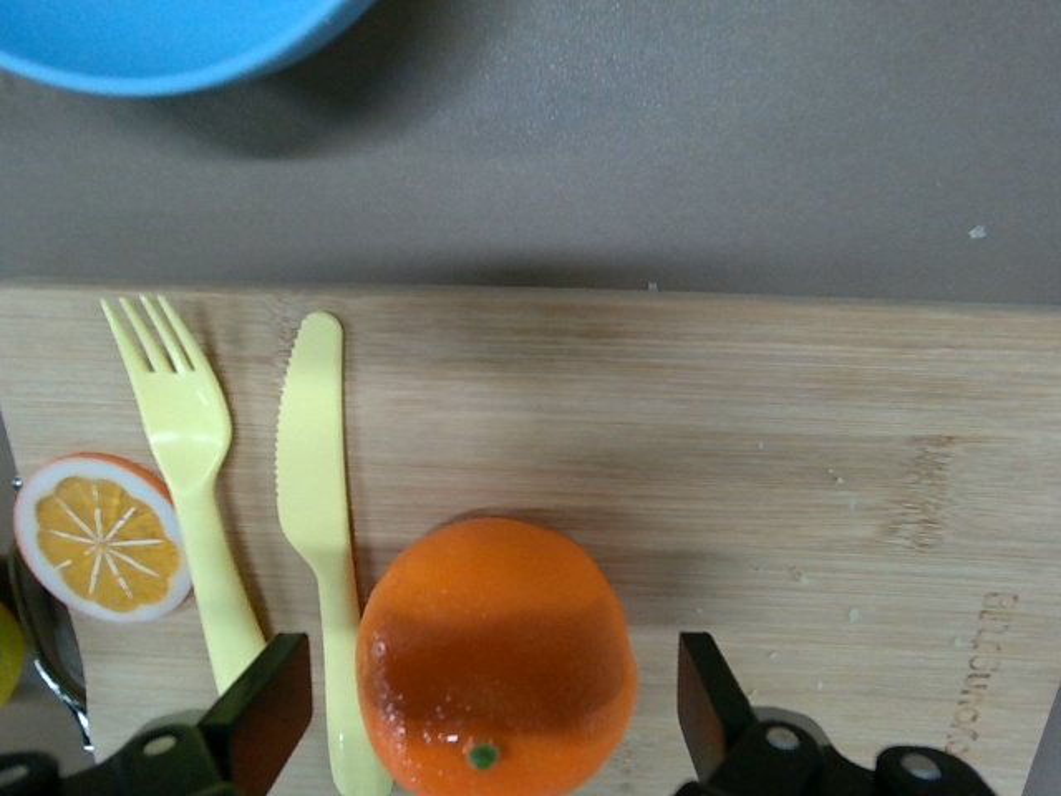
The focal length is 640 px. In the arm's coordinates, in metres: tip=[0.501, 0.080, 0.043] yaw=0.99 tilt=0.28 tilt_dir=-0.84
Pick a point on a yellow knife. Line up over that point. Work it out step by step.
Yellow knife: pixel (317, 499)
Spot straight below the gripper: (495, 648)
Offset right in the image ≈ -0.057 m
Offset up in the image ≈ 0.023 m
Image right, in the arm's axes = (cos(yaw), sin(yaw)) = (cos(0.99), sin(0.99)) = (0.549, 0.836)
Image up, in the arm's axes = (-sin(yaw), cos(yaw)) = (-0.836, 0.549)
Move = offset right × image right + offset up × image up = -0.057 × (0.549, 0.836) + 0.023 × (-0.836, 0.549) = (-0.051, -0.035) m
Goal = tip + move = (0.501, 0.080) + (-0.051, -0.035) = (0.450, 0.045) m
Length of the move = √((-0.051)² + (-0.035)²) = 0.062 m
Lined up to begin with (within 0.02 m)? 0.062 ≥ 0.02, so no
